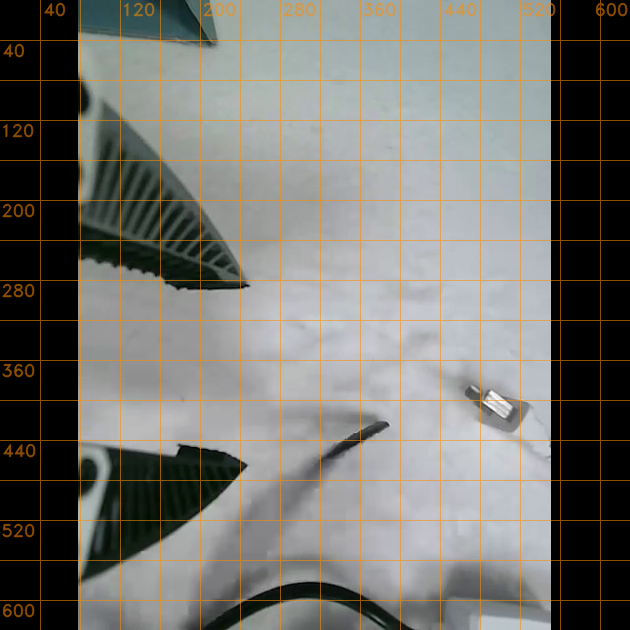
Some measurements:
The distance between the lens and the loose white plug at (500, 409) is 15.2 cm.
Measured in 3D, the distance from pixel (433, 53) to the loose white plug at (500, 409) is 17.0 cm.
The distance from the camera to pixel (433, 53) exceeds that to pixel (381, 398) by 5.9 cm.
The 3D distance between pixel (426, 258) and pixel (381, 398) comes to 6.1 cm.
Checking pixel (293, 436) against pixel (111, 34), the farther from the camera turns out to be pixel (111, 34).
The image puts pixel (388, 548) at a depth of 14.4 cm.
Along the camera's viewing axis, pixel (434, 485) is 15.4 cm out.
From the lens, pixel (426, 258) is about 18.1 cm away.
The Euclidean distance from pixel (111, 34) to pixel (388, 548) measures 21.5 cm.
